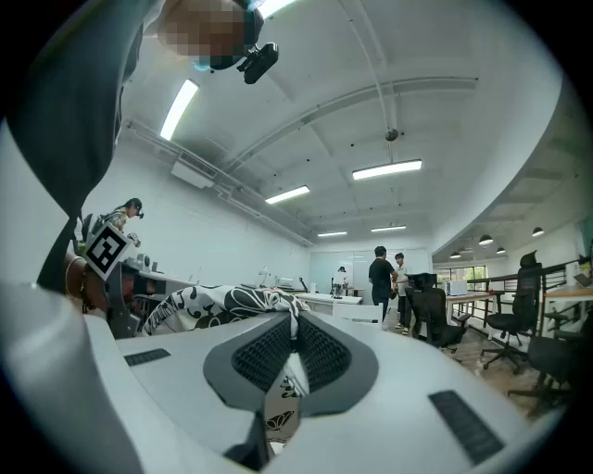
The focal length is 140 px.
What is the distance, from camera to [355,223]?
6.319m

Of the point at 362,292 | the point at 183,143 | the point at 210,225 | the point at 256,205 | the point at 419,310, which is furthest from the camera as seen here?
the point at 362,292

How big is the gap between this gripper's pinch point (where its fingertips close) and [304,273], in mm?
6821

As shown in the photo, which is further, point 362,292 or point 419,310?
point 362,292

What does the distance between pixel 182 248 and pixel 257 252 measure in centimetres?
233.4

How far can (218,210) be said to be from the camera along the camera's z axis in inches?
144.91

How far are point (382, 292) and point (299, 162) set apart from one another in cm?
333.7

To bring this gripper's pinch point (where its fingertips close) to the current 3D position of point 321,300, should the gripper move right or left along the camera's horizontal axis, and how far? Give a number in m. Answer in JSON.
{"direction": "right", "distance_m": 0.360}

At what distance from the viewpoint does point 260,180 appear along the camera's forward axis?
3960 mm

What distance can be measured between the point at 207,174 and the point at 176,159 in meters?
0.868

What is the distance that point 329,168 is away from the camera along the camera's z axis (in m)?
3.306

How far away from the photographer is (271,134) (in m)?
2.100

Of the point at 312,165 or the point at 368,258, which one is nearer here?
the point at 312,165

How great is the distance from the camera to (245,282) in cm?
419.0

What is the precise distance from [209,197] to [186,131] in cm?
182.8

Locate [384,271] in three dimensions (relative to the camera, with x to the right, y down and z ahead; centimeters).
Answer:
(147.4, 50.9, 209.8)

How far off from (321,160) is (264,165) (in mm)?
1468

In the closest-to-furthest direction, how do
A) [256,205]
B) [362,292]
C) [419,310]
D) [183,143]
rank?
[419,310], [183,143], [256,205], [362,292]

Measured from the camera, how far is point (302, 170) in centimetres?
348.3

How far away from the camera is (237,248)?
13.515 feet

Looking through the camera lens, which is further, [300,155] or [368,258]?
[368,258]

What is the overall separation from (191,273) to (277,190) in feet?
11.517

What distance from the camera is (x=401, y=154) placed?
95.05 inches

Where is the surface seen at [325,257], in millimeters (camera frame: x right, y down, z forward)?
(1404, 786, 6577)

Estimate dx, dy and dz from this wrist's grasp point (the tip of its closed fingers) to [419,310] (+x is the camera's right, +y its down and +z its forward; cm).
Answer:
(130.2, 67.6, 99.0)

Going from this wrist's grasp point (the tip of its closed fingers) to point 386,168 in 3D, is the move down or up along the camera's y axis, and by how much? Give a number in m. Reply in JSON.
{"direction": "up", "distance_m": 1.288}

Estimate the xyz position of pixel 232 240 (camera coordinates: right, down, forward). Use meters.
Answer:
(-1.936, -0.038, 3.988)
